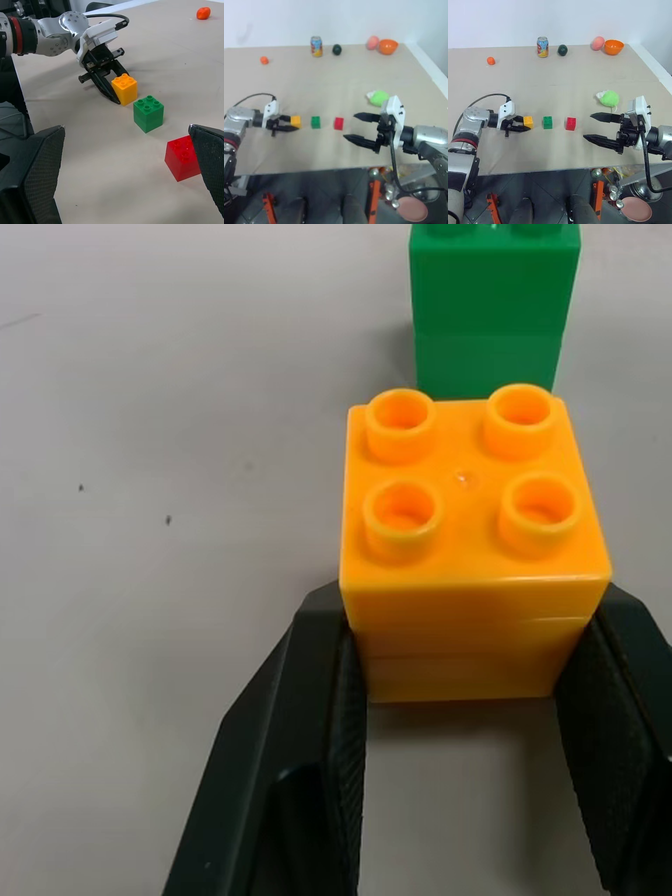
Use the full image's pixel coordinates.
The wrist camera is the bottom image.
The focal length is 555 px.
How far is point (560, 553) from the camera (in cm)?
6.9
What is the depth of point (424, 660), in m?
0.081
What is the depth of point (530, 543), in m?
0.067
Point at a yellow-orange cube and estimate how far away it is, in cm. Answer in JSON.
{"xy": [472, 553], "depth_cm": 6.9}
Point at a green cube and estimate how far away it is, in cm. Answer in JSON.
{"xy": [495, 294], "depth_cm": 10.5}
